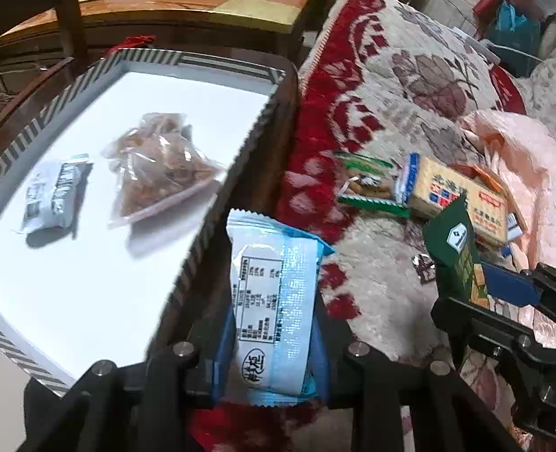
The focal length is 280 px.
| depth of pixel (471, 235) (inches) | 5 |
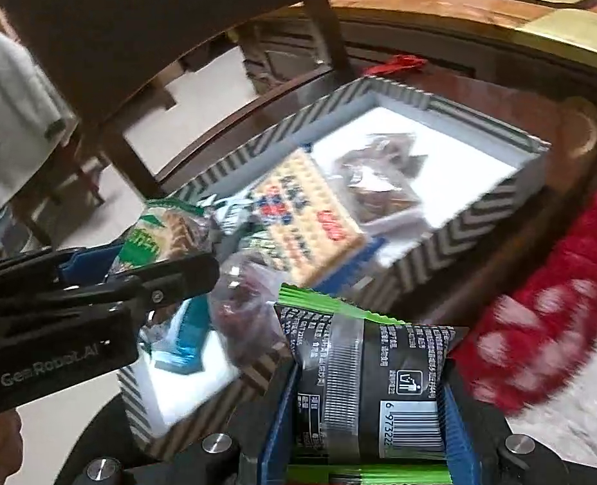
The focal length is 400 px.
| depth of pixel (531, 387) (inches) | 7 |
